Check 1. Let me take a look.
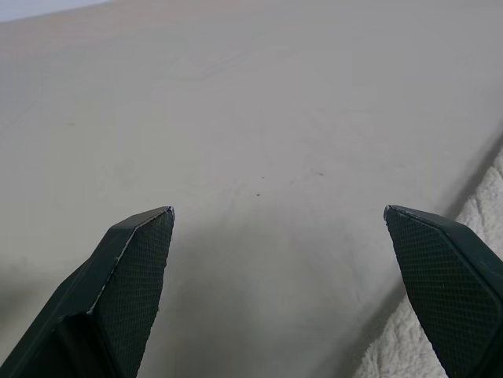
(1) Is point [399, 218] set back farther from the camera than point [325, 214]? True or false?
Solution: false
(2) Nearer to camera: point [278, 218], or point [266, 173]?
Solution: The nearer one is point [278, 218].
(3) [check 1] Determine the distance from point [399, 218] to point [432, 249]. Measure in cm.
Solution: That's roughly 2.0 centimeters.
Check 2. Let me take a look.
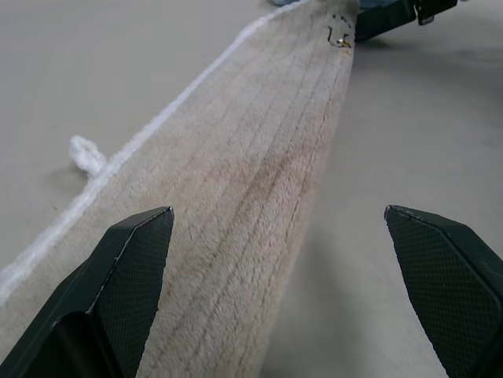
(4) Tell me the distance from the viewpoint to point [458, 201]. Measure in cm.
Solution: 15.7 centimeters.
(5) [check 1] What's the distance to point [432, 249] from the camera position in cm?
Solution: It's 7.7 centimeters away.
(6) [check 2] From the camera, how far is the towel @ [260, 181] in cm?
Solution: About 15.0 centimeters.
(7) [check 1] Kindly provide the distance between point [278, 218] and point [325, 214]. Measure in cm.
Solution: About 2.6 centimeters, straight-line.
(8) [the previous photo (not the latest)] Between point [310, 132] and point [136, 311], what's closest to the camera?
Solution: Point [136, 311], it seems.
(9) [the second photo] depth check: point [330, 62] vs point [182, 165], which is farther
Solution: Point [330, 62] sits farther back.
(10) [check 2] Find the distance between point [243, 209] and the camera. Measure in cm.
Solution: Estimated at 13.8 centimeters.
